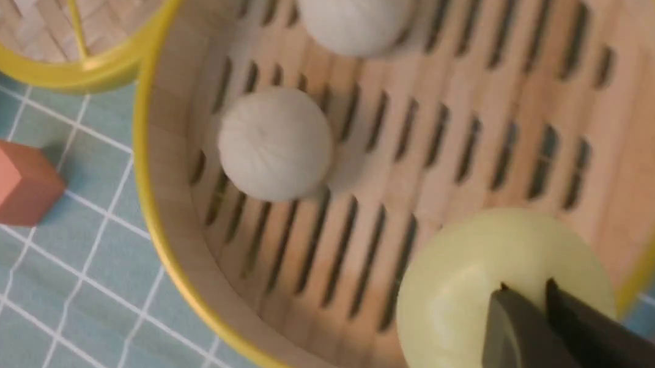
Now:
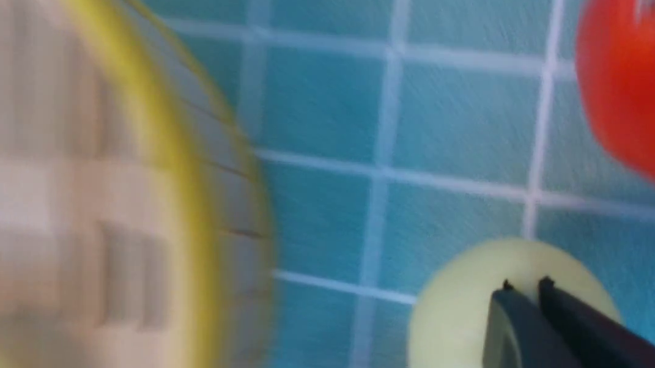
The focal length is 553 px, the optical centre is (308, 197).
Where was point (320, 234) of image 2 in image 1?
out of view
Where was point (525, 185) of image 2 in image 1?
out of view
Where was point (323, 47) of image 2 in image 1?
out of view
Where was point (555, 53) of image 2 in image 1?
out of view
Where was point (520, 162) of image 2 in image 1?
out of view
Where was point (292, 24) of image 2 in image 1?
out of view
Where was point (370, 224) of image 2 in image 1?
out of view
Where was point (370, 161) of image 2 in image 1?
out of view
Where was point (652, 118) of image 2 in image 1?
out of view
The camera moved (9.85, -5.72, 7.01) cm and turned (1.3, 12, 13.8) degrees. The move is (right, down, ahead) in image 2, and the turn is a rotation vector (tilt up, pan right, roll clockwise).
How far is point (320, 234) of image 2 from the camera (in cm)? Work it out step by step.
Same point in image 1: out of view, so can't triangulate
Estimated depth ≈ 19.8 cm
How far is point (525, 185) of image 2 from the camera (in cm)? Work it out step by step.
Same point in image 1: out of view, so can't triangulate
Estimated depth ≈ 18.7 cm
